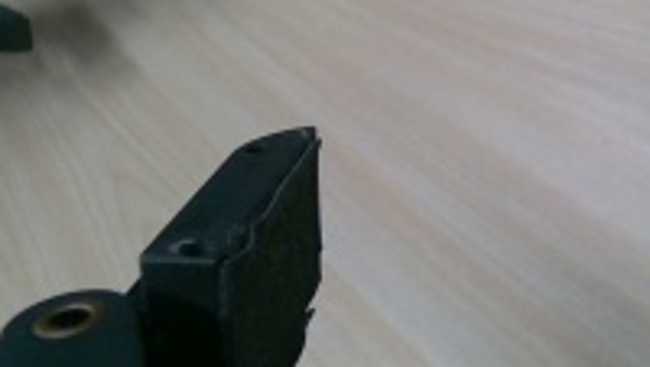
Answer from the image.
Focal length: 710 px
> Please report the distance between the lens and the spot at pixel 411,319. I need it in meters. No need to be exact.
0.20 m, roughly.
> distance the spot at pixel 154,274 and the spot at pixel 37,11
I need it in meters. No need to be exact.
Around 0.45 m, point to point.
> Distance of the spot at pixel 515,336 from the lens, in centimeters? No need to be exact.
Somewhere near 18 cm.
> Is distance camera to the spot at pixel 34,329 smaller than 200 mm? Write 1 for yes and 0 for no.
1
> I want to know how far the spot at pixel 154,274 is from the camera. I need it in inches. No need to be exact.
Its depth is about 3 in.
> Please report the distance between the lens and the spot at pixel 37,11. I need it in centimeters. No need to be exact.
Looks like 48 cm.
